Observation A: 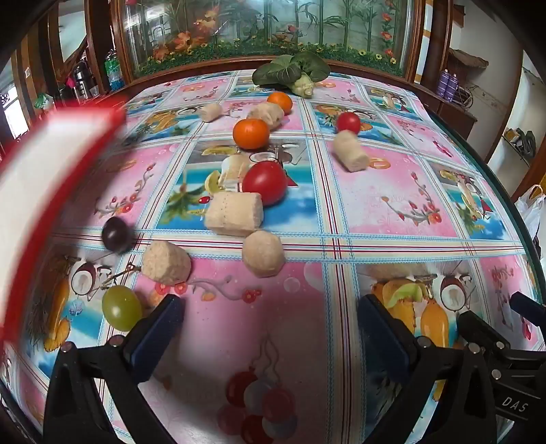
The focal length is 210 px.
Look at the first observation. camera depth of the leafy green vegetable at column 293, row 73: 0.28 m
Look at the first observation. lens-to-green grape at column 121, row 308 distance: 0.09 m
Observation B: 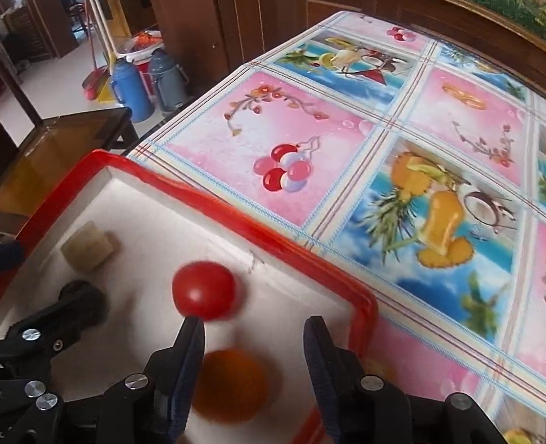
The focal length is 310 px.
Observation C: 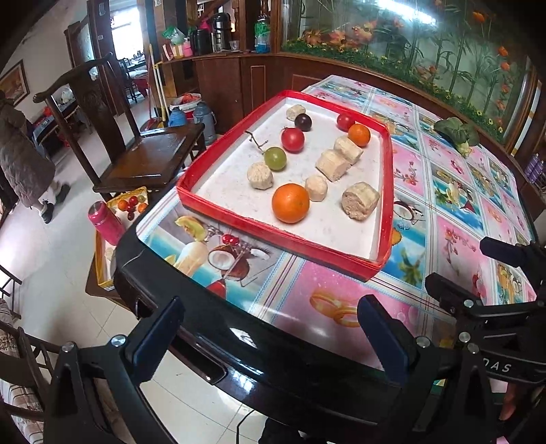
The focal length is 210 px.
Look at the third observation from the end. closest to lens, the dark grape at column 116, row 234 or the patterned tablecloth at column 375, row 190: The dark grape
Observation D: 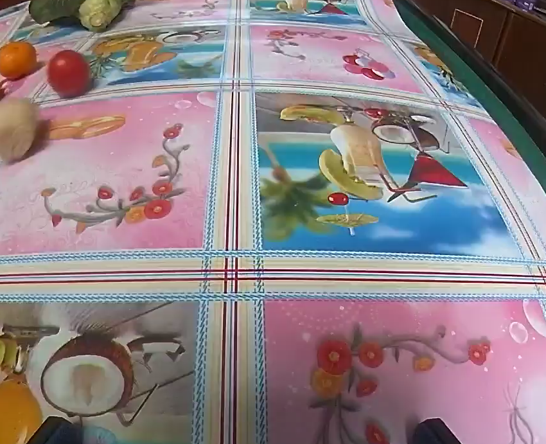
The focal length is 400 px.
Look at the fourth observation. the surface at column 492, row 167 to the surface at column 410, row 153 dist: 0.05 m
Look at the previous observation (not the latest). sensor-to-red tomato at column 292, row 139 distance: 0.24 m
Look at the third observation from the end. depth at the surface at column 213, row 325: 0.15 m
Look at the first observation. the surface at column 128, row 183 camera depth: 0.18 m
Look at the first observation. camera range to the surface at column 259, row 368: 0.09 m
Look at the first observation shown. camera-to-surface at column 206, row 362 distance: 0.09 m
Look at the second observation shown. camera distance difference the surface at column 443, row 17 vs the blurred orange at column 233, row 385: 0.61 m
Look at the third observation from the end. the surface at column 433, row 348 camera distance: 0.14 m
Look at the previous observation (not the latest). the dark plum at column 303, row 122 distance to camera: 0.27 m
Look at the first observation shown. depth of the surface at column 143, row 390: 0.08 m
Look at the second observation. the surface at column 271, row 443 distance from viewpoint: 0.12 m
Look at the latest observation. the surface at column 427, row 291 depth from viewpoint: 0.14 m
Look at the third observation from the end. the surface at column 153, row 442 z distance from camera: 0.06 m
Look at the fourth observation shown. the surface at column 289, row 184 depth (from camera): 0.18 m
